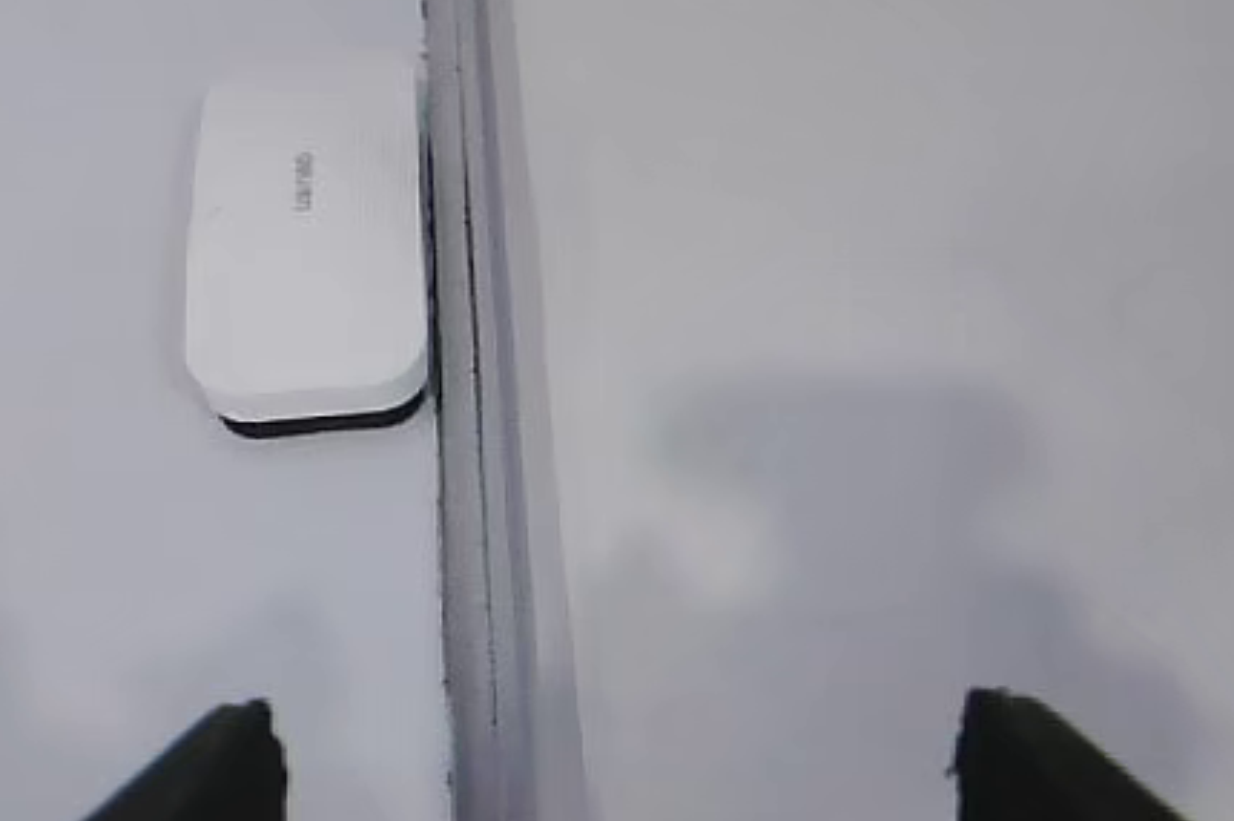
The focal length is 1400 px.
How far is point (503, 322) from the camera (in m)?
0.406
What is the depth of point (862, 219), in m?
0.436
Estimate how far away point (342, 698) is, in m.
0.331
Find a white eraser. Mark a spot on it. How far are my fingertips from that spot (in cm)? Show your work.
Where the fingertips would meet: pixel (615, 788), depth ~ 12.1 cm
White eraser: pixel (308, 216), depth ~ 39.5 cm
Forward = object depth - fingertip depth = 39.5 - 12.1 = 27.4 cm
Right of the fingertips ~ -8.9 cm
Down from the fingertips ~ -10.3 cm
Distance = sqrt(forward**2 + right**2 + down**2) = sqrt(27.4**2 + (-8.9)**2 + (-10.3)**2) = 30.6 cm
